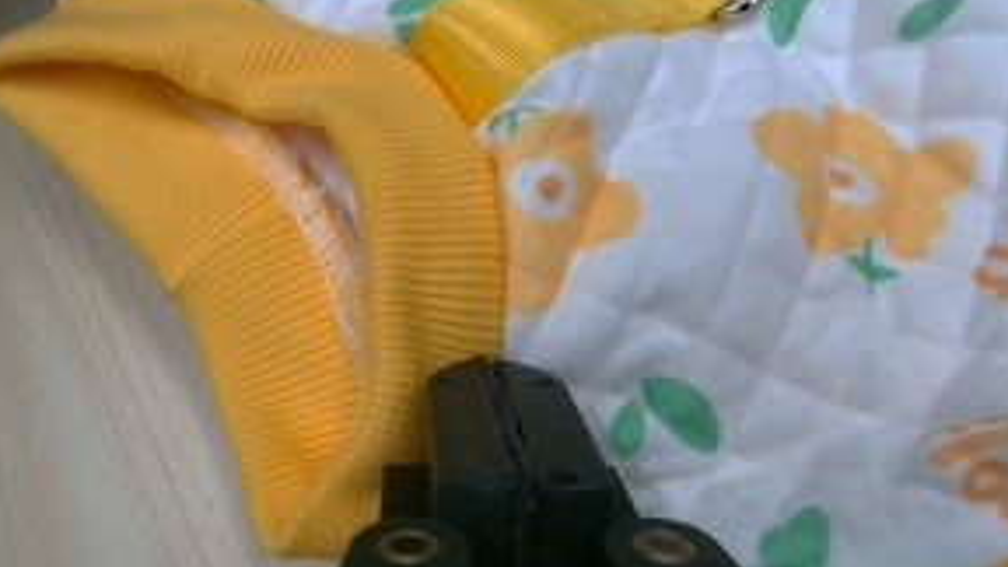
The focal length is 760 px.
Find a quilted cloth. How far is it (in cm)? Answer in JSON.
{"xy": [817, 257], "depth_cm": 9.2}
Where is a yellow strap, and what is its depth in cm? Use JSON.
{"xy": [540, 19], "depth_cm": 9.4}
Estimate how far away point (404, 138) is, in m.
0.092
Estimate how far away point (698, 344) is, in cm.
9.0
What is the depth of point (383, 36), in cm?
10.5
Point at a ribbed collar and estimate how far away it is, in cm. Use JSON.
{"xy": [383, 183], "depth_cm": 8.9}
